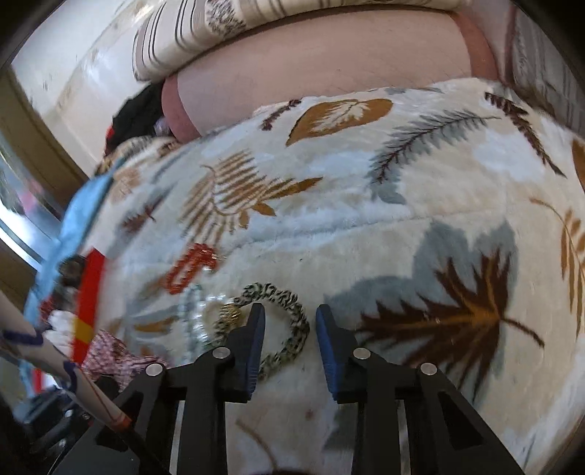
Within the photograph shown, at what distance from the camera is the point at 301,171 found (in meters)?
0.201

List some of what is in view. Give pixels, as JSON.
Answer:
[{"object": "red bead bracelet", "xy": [190, 266]}, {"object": "leopard-print bracelet", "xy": [281, 292]}]

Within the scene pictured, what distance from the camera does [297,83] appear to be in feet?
1.101

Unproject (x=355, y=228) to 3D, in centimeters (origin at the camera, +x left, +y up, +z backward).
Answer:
(-4.6, 1.7, -15.1)

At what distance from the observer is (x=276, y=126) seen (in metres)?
0.285

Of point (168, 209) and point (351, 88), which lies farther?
point (351, 88)

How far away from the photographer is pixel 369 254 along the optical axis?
13.7cm

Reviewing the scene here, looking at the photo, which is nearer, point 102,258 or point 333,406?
point 333,406

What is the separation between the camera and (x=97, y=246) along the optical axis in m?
0.301

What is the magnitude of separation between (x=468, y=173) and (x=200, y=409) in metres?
0.228

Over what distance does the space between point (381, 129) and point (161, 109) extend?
60.4 cm

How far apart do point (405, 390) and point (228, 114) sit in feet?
1.677

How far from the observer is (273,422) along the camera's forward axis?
0.324ft

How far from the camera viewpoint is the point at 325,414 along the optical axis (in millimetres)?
93

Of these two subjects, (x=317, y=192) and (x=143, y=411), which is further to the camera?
(x=317, y=192)

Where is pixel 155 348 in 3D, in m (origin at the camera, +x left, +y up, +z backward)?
(0.111, -0.080, -0.151)

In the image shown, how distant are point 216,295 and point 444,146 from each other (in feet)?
0.804

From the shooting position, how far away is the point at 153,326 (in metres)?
0.163
